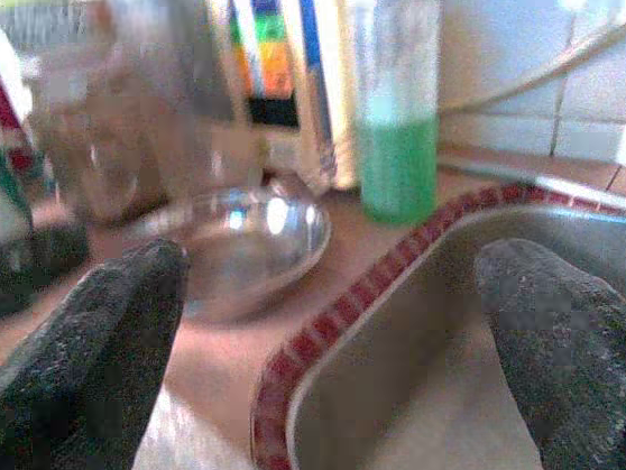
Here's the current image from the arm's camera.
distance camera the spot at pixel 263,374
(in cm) Somewhere near 23.9 cm.
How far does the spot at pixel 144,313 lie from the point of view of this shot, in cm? Maybe 7.5 cm.
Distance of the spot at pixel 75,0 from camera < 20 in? Yes.
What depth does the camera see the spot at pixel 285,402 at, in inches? Its depth is about 9.1 in.
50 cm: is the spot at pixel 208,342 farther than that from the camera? No.
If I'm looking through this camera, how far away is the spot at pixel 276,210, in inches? Around 13.7 in.
